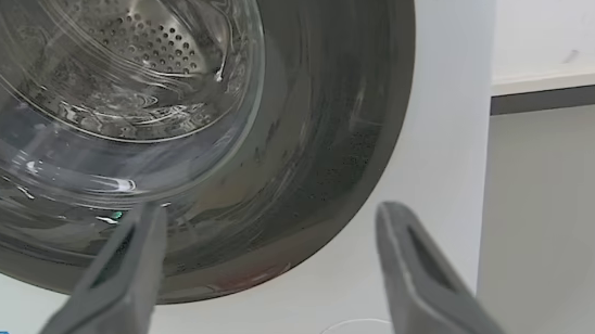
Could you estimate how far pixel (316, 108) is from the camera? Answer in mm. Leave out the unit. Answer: 386
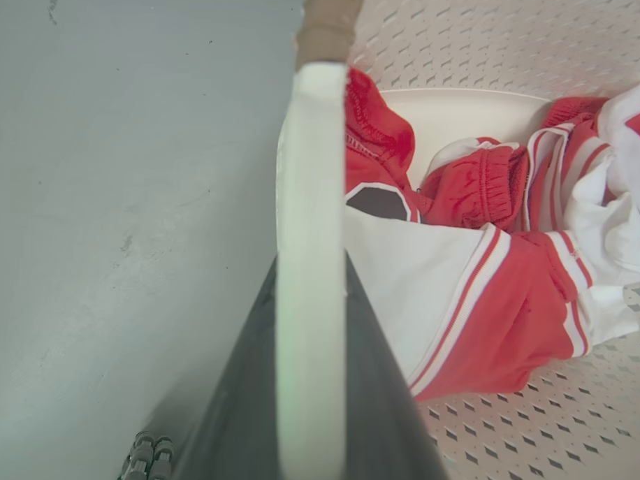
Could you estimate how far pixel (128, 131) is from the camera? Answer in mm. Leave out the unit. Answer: 407
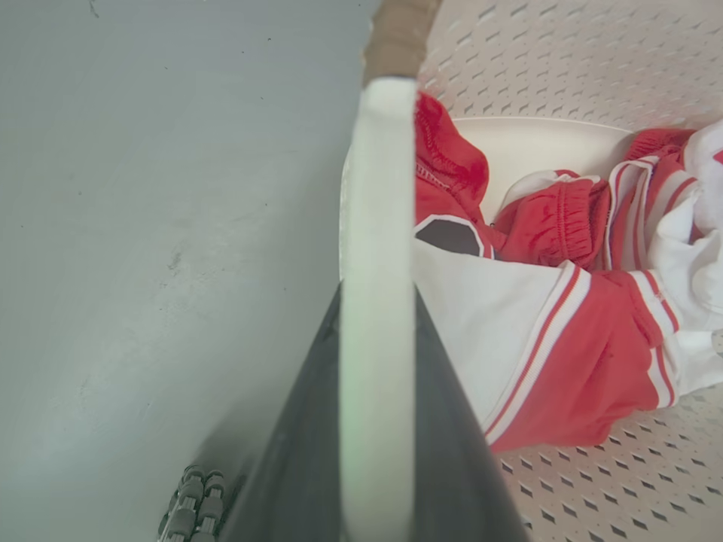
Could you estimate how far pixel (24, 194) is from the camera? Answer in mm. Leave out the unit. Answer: 399
